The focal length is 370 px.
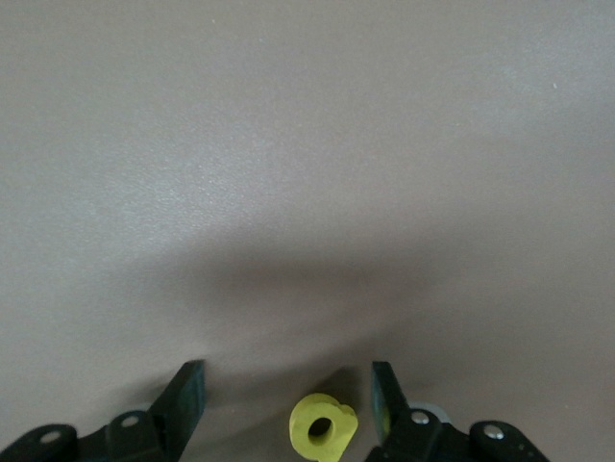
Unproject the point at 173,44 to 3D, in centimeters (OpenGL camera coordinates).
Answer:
(-5.5, 7.7, -14.9)

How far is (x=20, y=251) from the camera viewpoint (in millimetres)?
143

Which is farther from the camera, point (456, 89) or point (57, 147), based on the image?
point (456, 89)

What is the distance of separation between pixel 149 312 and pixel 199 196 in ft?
0.17

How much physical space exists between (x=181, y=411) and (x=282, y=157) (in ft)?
0.34

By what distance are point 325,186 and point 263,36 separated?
0.221ft

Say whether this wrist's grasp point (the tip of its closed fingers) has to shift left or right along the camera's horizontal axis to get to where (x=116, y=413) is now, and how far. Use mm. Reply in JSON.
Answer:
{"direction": "left", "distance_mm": 67}

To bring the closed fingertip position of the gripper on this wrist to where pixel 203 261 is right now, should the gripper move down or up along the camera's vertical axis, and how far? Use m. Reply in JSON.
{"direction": "up", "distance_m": 0.052}

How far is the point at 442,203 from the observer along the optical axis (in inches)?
6.50

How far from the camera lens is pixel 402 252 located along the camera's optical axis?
0.534 feet

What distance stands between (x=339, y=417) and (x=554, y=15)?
0.20 meters

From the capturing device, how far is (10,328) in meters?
0.14

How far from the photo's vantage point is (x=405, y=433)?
103 mm

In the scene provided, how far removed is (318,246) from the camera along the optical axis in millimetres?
158

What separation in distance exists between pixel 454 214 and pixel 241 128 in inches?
3.91

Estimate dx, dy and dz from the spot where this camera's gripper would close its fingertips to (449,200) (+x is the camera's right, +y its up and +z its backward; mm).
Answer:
(72, 78, -1)

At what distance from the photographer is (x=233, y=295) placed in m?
0.15

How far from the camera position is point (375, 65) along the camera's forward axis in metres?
0.16

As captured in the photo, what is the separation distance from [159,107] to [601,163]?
20.1cm

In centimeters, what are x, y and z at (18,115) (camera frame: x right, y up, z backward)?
(-11.2, 4.6, -14.2)

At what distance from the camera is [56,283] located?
145mm

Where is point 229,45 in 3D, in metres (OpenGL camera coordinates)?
(-0.033, 0.078, -0.152)

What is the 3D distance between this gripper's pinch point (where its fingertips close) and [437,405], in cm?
6.9
